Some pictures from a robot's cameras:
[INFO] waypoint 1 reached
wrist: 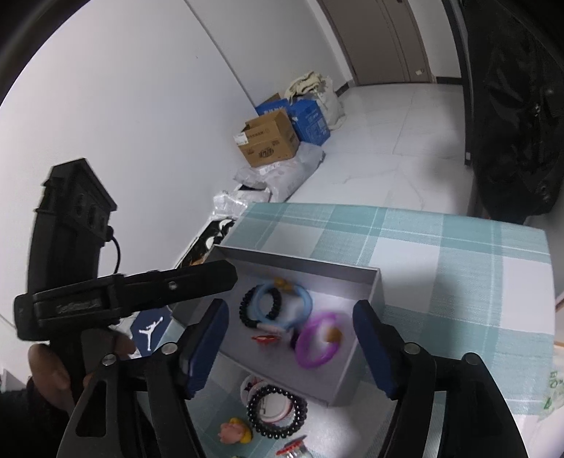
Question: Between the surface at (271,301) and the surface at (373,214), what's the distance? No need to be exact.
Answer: 0.16 m.

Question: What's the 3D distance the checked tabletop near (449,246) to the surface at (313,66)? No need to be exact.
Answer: 1.98 m.

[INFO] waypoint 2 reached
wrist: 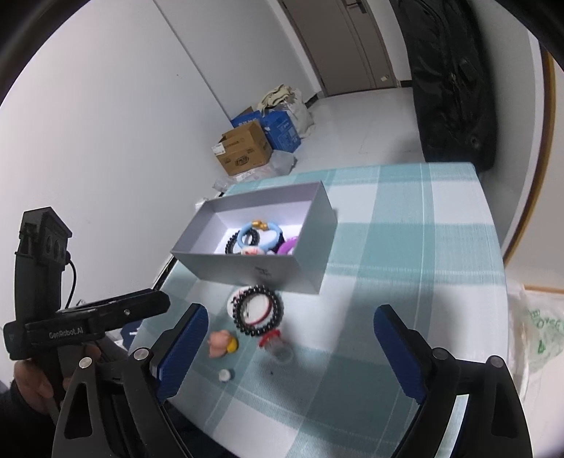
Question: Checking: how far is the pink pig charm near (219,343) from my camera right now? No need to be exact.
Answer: 0.19 m.

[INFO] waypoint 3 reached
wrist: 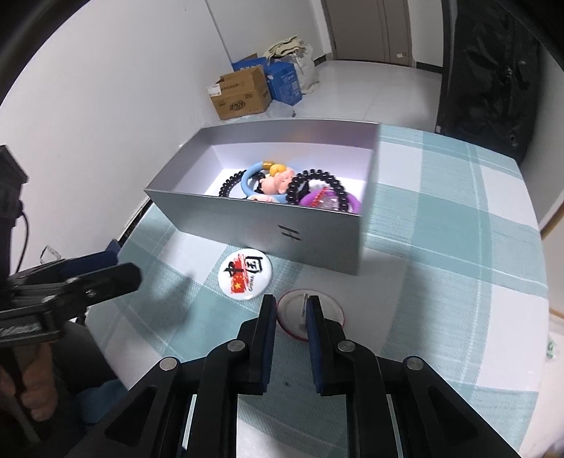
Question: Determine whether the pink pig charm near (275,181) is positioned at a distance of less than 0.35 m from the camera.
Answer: Yes.

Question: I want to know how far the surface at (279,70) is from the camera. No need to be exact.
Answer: 1.04 m.

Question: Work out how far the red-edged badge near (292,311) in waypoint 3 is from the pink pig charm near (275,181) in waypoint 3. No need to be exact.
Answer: 0.11 m.

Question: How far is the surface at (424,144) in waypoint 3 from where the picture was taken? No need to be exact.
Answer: 0.21 m.

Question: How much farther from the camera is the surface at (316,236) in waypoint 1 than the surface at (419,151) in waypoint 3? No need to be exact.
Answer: 0.07 m.

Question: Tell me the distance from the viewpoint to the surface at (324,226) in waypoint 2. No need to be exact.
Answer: 0.22 m.

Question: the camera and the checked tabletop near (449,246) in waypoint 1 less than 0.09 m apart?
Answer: No.

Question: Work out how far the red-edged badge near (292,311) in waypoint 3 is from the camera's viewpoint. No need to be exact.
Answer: 0.12 m.

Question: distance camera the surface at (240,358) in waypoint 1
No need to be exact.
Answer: 0.20 m.

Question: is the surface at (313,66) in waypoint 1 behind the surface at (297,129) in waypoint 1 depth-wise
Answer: Yes.

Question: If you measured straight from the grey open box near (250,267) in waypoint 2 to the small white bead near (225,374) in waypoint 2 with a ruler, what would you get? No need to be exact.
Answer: 0.11 m.

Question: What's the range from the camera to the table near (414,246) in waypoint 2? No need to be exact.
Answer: 0.19 m.

